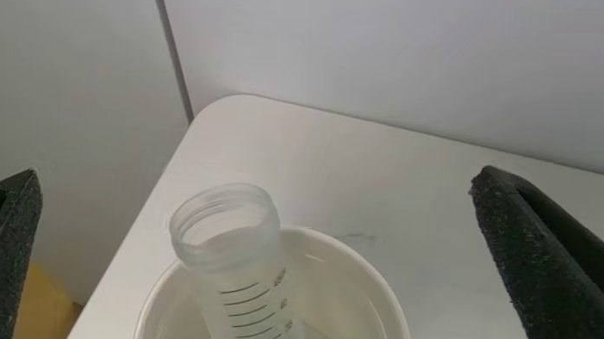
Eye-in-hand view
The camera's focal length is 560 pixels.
how far is pixel (138,132) from pixel (396,43) in real life Approx. 24.7 cm.
Tell me which of pixel (345,293) and pixel (396,43) sits nearer to the lens. Pixel (345,293).
Does pixel (519,0) fall at a range of less than 50 cm from the camera? Yes.
Let me know the depth of pixel (160,230). Approx. 31.2 cm.
What is the distance between the camera and pixel (138,132)? Approx. 45.1 cm.
